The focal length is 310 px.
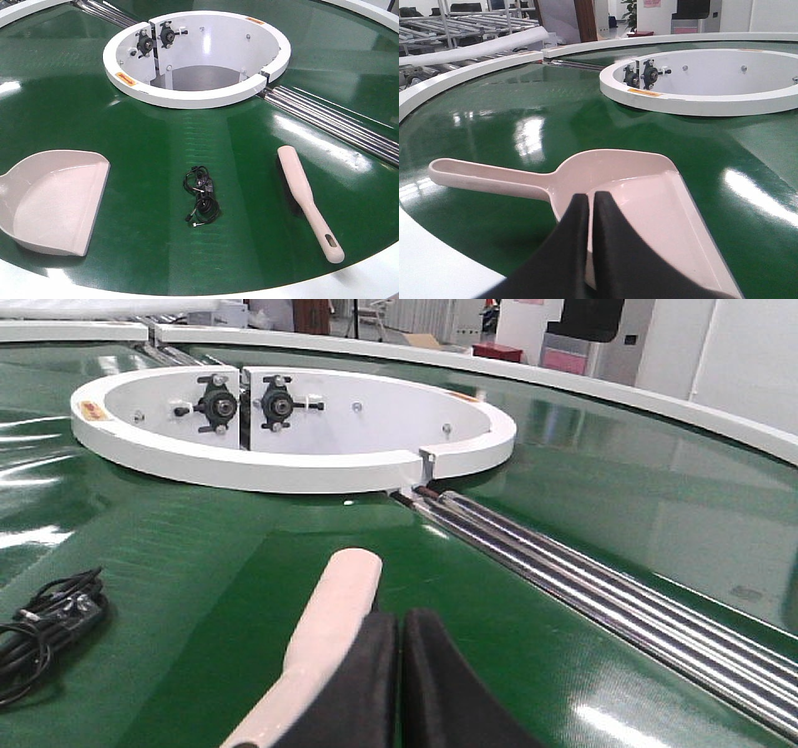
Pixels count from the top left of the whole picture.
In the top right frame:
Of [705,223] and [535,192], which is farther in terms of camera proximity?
[705,223]

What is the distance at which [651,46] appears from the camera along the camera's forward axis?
1595mm

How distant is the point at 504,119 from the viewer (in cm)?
71.2

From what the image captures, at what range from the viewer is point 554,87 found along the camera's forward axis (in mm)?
955

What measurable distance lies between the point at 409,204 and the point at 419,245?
0.507ft

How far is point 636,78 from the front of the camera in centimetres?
102.2

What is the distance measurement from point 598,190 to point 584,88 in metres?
0.54

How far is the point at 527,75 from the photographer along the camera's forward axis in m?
1.15

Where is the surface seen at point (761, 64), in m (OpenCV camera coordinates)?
(0.573, -0.241, 1.031)

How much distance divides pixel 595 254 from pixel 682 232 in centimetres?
25.4

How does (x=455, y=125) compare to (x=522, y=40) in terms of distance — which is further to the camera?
(x=522, y=40)

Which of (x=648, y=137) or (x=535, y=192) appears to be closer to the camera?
(x=535, y=192)

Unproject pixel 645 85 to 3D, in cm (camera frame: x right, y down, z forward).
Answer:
(20.6, -18.6, 112.1)

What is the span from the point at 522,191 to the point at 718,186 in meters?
0.26

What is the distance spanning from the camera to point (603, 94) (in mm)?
846

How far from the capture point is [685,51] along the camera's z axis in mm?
1159

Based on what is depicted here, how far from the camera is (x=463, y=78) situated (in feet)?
3.50
